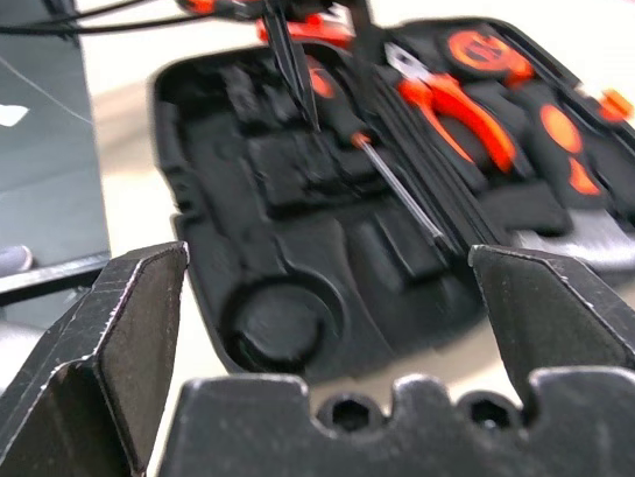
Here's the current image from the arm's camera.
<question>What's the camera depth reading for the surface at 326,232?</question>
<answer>Roughly 0.241 m</answer>
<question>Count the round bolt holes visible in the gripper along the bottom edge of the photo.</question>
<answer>There are two round bolt holes.</answer>
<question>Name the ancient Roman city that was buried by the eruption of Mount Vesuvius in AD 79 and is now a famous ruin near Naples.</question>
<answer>Pompeii</answer>
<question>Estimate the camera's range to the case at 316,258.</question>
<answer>Roughly 0.230 m</answer>
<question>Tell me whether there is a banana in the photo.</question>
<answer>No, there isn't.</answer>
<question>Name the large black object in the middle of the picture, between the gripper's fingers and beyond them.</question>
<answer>It is an open tool case with molded compartments.</answer>
